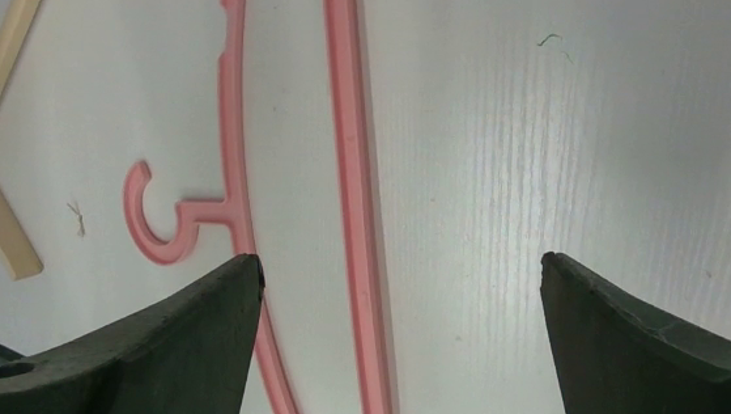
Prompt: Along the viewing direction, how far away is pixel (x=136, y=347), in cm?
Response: Pixel (x=136, y=347) sits about 8.8 cm away.

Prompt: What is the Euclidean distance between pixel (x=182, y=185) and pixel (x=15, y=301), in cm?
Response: It comes to 30.8 cm.

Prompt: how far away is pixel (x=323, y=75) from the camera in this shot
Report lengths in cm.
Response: Roughly 31.5 cm from the viewpoint.

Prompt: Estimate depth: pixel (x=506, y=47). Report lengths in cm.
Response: 25.4 cm, roughly.

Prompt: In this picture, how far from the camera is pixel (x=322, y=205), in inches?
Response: Looks like 13.2 in.

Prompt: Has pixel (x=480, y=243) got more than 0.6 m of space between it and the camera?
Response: No.

